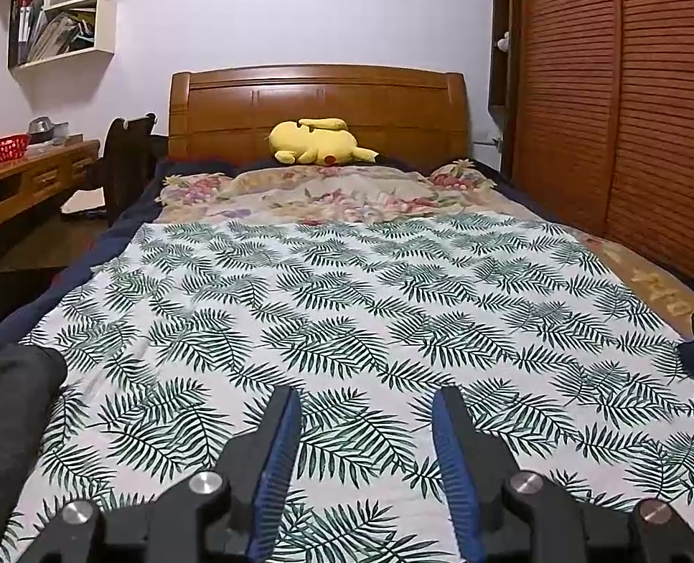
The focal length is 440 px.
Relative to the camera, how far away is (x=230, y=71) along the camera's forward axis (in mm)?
1896

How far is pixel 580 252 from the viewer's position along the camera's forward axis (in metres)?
0.912

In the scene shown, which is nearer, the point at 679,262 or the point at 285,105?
the point at 679,262

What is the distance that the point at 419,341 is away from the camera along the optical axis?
69.3cm

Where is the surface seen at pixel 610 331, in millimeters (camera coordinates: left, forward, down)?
(-463, 679, 88)

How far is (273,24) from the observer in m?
1.861

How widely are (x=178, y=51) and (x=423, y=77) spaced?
3.999 feet

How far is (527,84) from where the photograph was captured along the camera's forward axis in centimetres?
161.0

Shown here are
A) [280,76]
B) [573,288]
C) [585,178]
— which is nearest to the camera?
[573,288]

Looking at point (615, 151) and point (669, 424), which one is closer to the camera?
point (669, 424)

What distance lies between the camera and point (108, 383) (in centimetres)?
55.2

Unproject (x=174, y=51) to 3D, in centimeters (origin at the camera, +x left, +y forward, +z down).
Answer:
(85.6, 184.6, -112.3)

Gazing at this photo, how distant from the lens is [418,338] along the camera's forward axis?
0.698 metres

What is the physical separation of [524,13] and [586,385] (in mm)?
1684

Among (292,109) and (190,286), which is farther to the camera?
(292,109)

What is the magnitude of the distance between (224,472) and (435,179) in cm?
188.5

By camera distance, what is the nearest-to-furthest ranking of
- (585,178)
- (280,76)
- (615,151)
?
(615,151)
(585,178)
(280,76)

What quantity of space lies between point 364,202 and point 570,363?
3.449 feet

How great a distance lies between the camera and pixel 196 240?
112.6 centimetres

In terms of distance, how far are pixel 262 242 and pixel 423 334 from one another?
0.561 m

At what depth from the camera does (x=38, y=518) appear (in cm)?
31.5

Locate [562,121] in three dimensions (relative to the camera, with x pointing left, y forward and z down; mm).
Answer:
(-776, 1399, -587)

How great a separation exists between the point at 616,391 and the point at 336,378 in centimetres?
40.6
